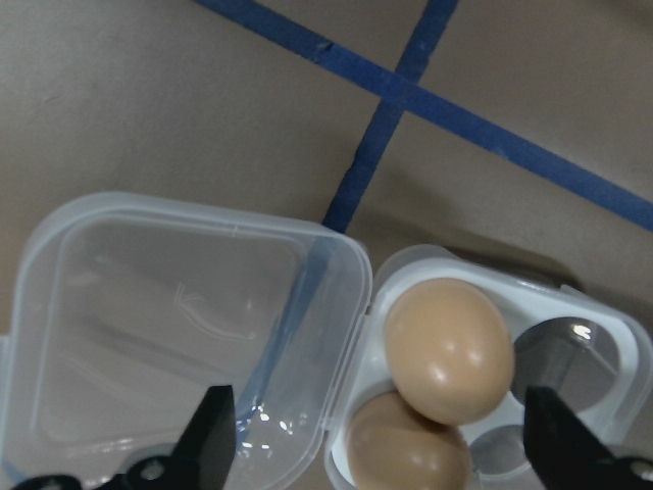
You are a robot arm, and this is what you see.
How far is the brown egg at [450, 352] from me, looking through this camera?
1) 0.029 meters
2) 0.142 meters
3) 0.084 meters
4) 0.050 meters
2
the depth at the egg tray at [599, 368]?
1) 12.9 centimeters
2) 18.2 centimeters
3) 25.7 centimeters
2
